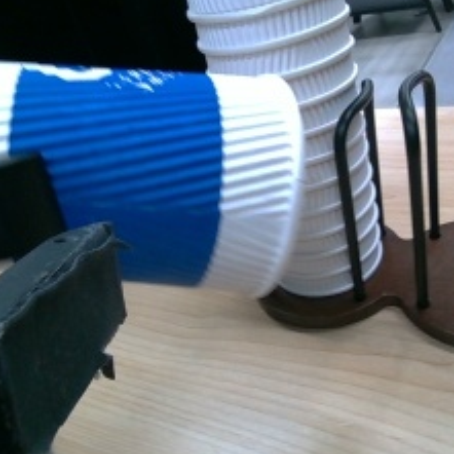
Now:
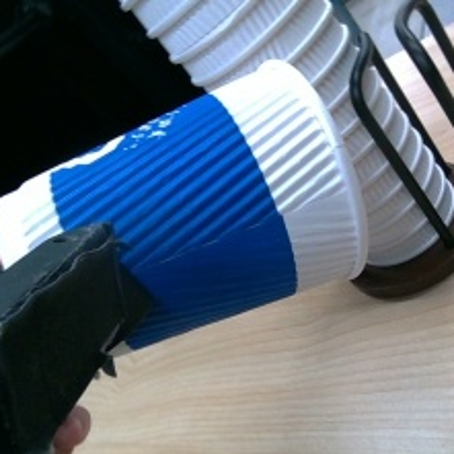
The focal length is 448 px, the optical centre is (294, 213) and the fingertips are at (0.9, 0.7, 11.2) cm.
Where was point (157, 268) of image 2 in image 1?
[86, 208]
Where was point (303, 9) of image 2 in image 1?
[329, 33]
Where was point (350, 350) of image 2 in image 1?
[228, 357]
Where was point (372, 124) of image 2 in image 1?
[343, 162]
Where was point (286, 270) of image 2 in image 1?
[200, 263]
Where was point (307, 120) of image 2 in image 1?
[281, 144]
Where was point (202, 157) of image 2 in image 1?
[175, 128]
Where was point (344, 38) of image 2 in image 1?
[352, 75]
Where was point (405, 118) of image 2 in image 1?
[370, 170]
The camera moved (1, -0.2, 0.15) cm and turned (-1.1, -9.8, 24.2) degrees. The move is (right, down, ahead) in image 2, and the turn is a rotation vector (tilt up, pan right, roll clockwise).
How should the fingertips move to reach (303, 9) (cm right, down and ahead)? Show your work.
Same point in image 1: (329, 33)
Lens distortion: small
With the camera's turn undone = (329, 33) rotated by (1.1, 9.8, -24.2) degrees = (325, 6)
Disparity in x = 325 − 303 = 22 px
Pixels from centre = 325 − 294 = 31 px
Depth = (focal length × move right − pixels from centre × move ahead) / disparity = (448 × 1 − 31 × 0.15) / 22 = (448 − 4.65) / 22 = 443.35 / 22 = 20.2 cm
Right of the camera = (x − centre x) × depth / focal length = (303 − 294) × 20.2 / 448 = 0.4 cm
Down from the camera = (y − centre y) × depth / focal length = (9 − 213) × 20.2 / 448 = -9.2 cm
From the fingertips = (right, down, depth) − fingertips = (0.4, -9.2, 20.2) − (0.9, 0.7, 11.2) = (-0.5, -9.9, 9.0) cm
Is that point where the fingertips would close? no
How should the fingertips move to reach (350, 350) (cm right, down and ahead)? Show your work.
Same point in image 1: (228, 357)
Lens distortion: small
With the camera's turn undone = (228, 357) rotated by (1.1, 9.8, -24.2) degrees = (366, 346)
Disparity in x = 366 − 350 = 16 px
Pixels from centre = 366 − 294 = 72 px
Depth = (focal length × move right − pixels from centre × move ahead) / disparity = (448 × 1 − 72 × 0.15) / 16 = (448 − 10.8) / 16 = 437.2 / 16 = 27.3 cm
Right of the camera = (x − centre x) × depth / focal length = (350 − 294) × 27.3 / 448 = 3.4 cm
Down from the camera = (y − centre y) × depth / focal length = (350 − 213) × 27.3 / 448 = 8.3 cm
From the fingertips = (right, down, depth) − fingertips = (3.4, 8.3, 27.3) − (0.9, 0.7, 11.2) = (2.5, 7.6, 16.1) cm
Is that point where the fingertips would close? no
